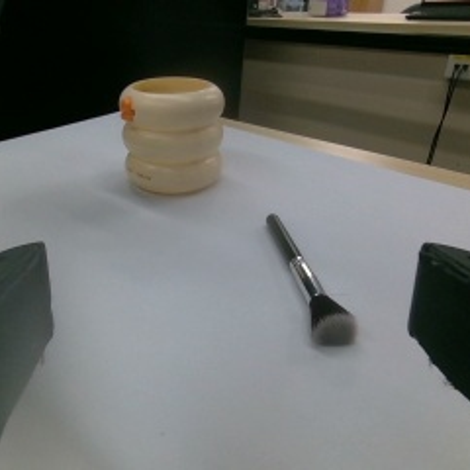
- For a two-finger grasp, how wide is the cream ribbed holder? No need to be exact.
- about 10 cm
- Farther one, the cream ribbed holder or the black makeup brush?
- the cream ribbed holder
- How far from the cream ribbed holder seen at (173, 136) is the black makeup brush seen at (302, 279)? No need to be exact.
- about 19 cm
